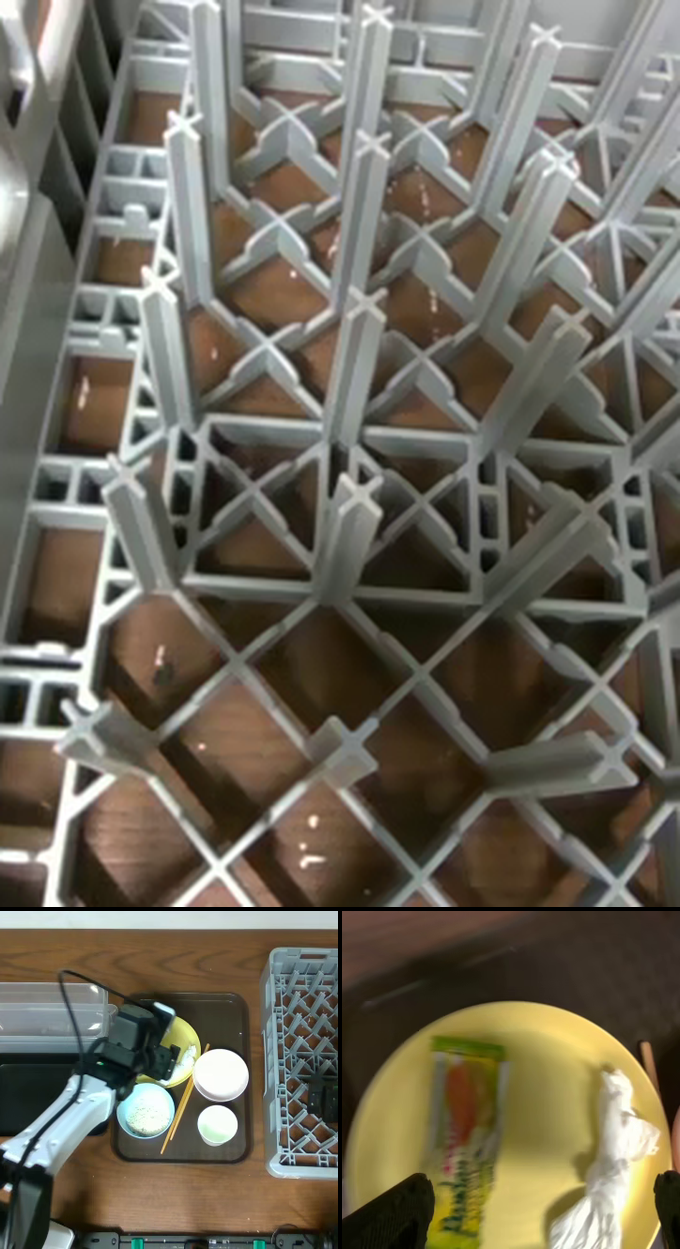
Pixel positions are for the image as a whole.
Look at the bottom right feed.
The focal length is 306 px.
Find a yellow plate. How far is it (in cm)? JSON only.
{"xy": [539, 1053], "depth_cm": 21.0}
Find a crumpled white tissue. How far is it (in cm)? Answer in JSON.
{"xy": [614, 1154], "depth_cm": 17.3}
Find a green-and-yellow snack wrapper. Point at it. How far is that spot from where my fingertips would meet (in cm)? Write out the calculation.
Where the fingertips would meet: pixel (538, 1188), depth ~ 9.5 cm
Green-and-yellow snack wrapper: pixel (464, 1146), depth ~ 18.5 cm
Forward = object depth - fingertip depth = 18.5 - 9.5 = 9.0 cm
Right of the fingertips ~ -4.6 cm
Down from the fingertips ~ 0.6 cm
Distance = sqrt(forward**2 + right**2 + down**2) = sqrt(9.0**2 + (-4.6)**2 + 0.6**2) = 10.1 cm
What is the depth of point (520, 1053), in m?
0.21
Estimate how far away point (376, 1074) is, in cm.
20.6
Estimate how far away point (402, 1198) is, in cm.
7.7
